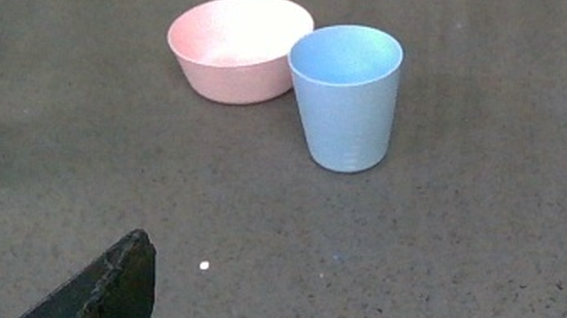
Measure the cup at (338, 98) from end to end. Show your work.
Real size ≈ 10.4 cm
Opposite edges: (328, 169), (350, 25)
Apparent size = √((350 - 328)² + (169 - 25)²) = 146 px
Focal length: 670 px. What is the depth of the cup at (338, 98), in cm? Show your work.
Distance from the camera = focal length · real size / apparent size = 670 · 10.4 / 146 = 47.7 cm
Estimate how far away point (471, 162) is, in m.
0.481
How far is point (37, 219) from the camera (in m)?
0.433
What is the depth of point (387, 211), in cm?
43.9
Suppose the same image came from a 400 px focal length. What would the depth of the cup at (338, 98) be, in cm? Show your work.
Distance from the camera = focal length · real size / apparent size = 400 · 10.4 / 146 = 28.5 cm
